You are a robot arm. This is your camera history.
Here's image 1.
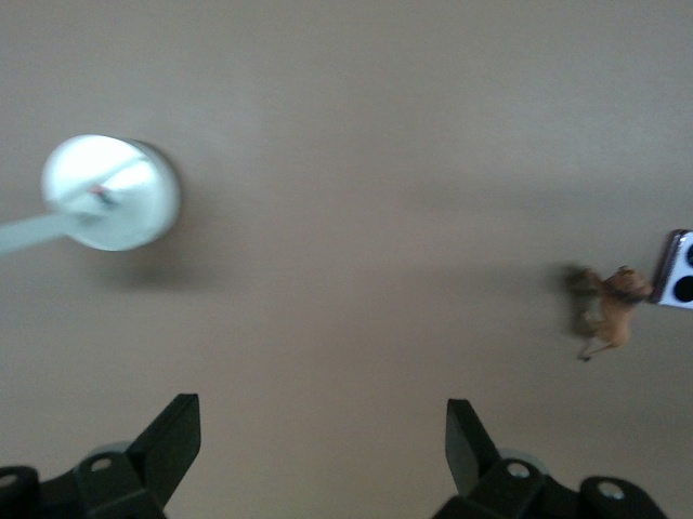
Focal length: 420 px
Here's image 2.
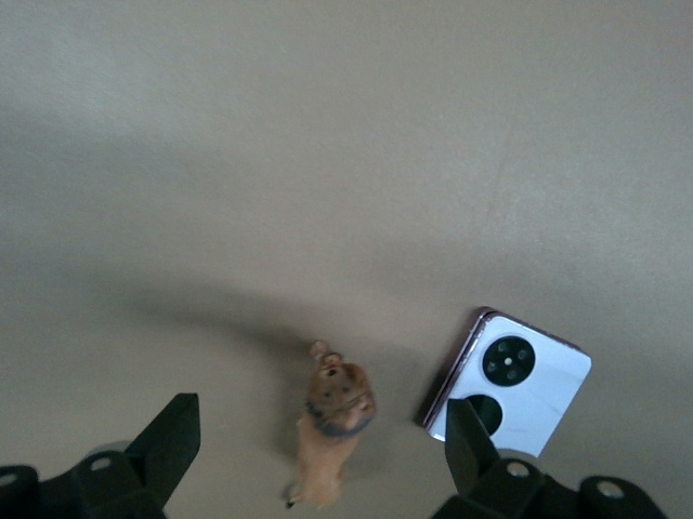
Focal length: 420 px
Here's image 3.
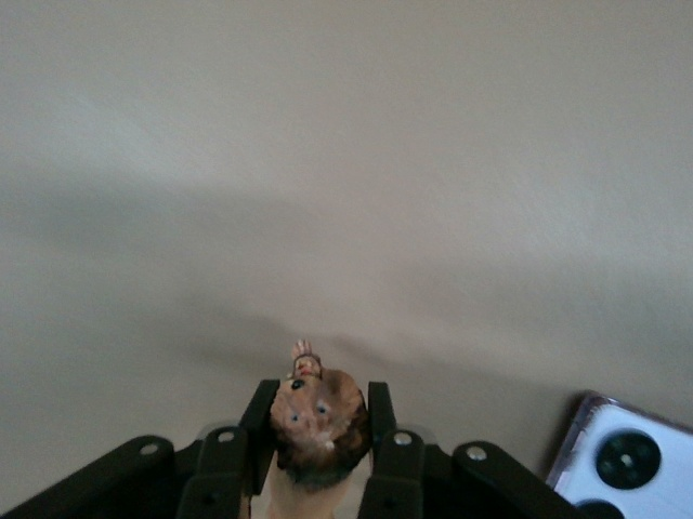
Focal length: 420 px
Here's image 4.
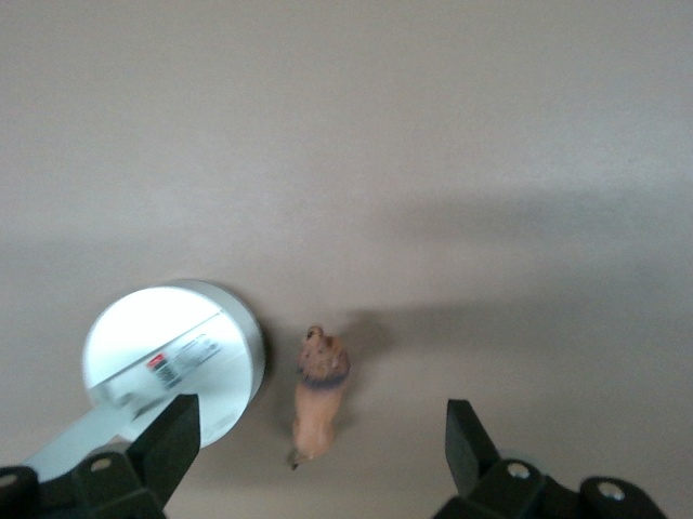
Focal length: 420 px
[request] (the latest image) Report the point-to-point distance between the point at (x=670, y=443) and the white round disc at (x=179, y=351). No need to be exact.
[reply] ~366 mm
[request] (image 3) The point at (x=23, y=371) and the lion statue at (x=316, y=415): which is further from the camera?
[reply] the point at (x=23, y=371)
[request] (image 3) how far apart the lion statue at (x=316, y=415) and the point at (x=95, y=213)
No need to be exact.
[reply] ~175 mm
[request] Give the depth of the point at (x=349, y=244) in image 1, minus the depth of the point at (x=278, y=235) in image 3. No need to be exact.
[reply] 254 mm
